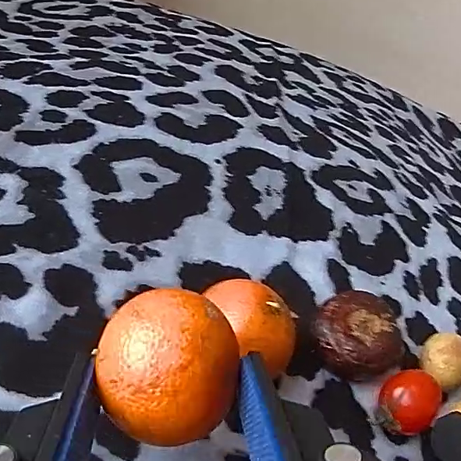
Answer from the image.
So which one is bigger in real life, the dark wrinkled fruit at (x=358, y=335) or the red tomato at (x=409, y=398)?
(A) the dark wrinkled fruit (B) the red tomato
A
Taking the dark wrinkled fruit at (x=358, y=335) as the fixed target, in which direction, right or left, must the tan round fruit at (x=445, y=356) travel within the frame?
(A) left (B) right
A
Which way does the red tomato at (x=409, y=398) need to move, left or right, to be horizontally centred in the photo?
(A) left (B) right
A
